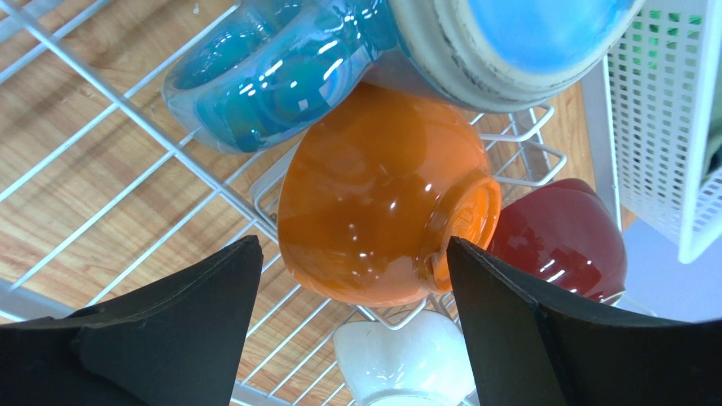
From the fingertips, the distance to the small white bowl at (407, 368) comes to 101 millimeters.
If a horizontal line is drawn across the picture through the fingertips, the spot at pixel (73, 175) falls above it.
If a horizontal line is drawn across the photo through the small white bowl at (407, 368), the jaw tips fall above it.
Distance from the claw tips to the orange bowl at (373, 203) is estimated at 24 millimeters.
